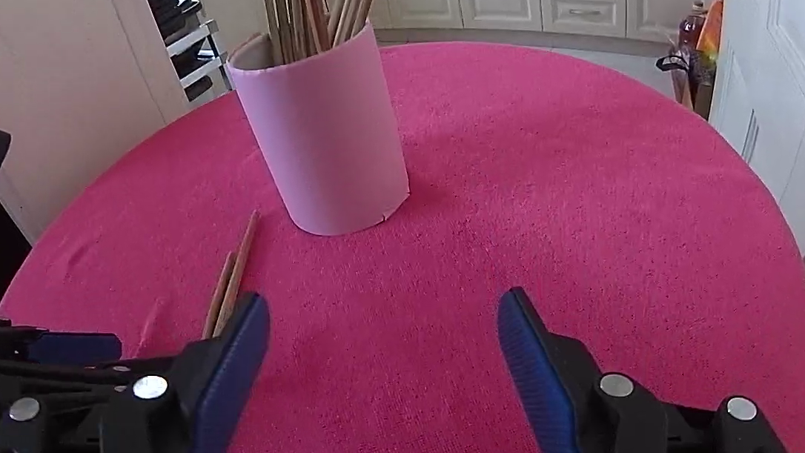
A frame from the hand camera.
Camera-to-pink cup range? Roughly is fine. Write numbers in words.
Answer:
nine inches
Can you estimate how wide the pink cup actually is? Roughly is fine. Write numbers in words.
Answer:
three inches
